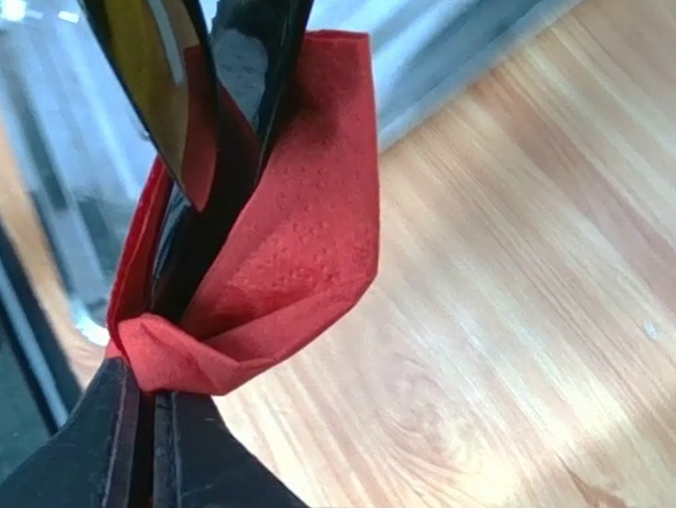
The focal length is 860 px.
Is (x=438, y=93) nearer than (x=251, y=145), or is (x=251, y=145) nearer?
(x=251, y=145)

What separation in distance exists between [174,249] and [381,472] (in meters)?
0.25

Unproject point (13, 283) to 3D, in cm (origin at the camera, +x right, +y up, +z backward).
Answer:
(-19.8, -1.8, -49.9)

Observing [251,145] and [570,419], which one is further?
[570,419]

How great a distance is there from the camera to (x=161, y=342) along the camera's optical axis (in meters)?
0.12

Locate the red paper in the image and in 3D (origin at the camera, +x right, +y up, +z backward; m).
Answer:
(287,248), at (-0.008, 0.001, -0.133)

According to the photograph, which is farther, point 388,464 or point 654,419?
point 388,464

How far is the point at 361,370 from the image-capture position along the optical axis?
1.205ft

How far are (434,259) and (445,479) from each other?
0.09 meters

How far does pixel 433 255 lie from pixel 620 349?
7.5 centimetres

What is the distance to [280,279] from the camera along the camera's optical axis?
0.13 metres

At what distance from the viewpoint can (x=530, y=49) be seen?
0.34 metres

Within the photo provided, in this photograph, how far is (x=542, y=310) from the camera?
0.33 meters

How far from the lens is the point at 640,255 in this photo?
0.31m

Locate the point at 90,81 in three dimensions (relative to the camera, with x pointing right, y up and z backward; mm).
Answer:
(-139, 98, -469)

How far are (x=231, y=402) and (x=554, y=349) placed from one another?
15.1 centimetres

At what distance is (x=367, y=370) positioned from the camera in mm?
367

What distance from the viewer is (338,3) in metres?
0.38
